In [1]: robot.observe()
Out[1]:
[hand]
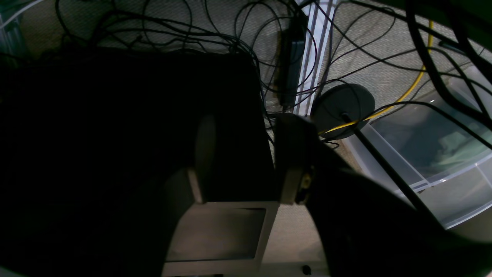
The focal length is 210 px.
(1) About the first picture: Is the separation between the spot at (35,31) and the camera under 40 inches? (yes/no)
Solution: Yes.
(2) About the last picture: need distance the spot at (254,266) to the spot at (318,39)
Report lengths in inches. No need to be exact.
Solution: 22 inches.
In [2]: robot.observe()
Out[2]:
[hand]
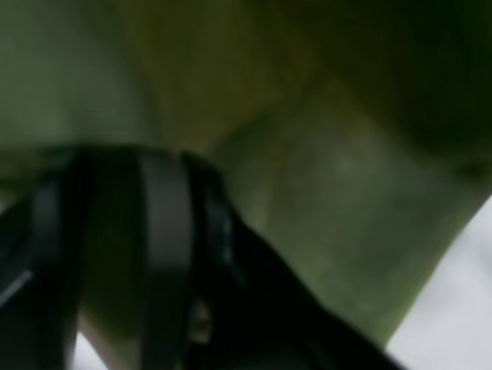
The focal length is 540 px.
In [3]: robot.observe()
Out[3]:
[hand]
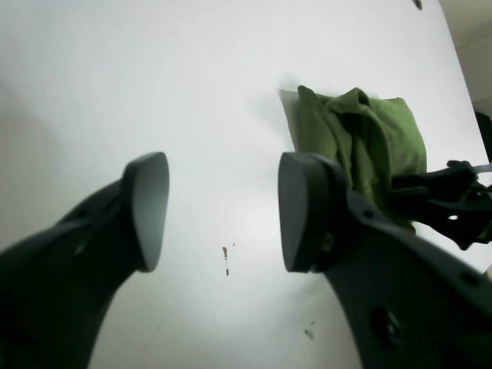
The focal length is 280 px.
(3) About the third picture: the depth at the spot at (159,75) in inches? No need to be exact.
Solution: 9 inches.
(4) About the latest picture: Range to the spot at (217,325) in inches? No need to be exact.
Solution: 8 inches.
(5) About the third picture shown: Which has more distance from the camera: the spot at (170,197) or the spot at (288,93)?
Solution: The spot at (288,93).
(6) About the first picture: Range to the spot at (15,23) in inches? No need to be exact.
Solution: 20 inches.
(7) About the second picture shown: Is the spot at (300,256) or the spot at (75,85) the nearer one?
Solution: The spot at (75,85).
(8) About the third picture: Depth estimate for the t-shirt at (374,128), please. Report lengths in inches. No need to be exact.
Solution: 14 inches.
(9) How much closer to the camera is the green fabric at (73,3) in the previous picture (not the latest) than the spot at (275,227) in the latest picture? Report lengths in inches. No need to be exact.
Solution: 6 inches.
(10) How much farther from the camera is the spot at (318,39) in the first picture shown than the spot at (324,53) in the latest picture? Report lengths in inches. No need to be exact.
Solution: 7 inches.
